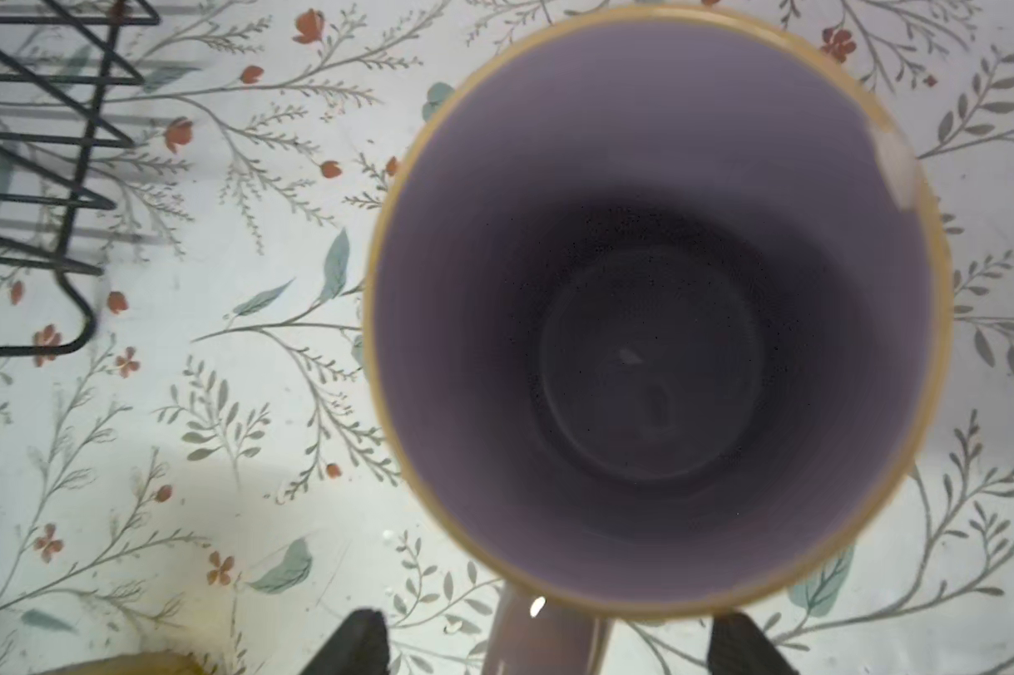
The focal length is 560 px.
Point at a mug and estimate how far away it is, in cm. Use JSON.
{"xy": [657, 323], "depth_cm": 18.9}
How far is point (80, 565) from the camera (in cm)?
22.9
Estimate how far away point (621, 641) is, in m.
0.185
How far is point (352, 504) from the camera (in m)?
0.210
